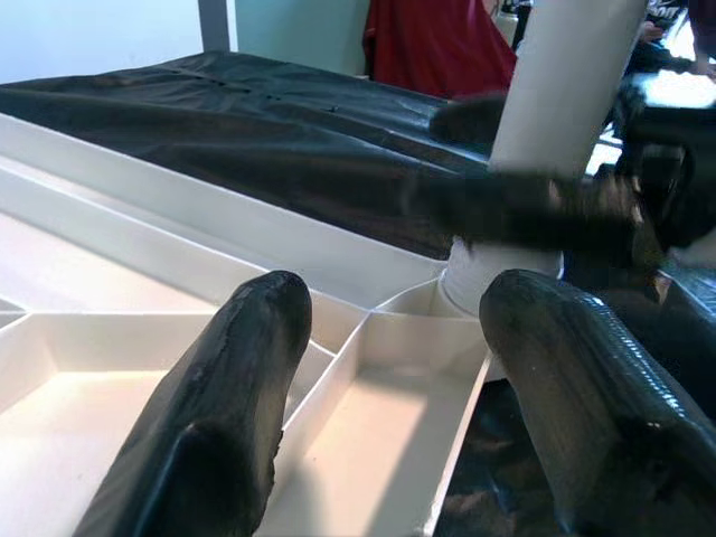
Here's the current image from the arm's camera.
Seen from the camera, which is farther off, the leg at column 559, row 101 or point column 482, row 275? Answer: Point column 482, row 275.
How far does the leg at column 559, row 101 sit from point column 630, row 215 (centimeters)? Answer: ~4 cm.
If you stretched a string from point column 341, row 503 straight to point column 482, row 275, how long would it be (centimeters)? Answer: ~9 cm.
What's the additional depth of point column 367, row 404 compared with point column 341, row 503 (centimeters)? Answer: ~3 cm.
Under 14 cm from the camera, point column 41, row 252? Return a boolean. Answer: False
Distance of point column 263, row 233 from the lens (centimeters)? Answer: ~23 cm.
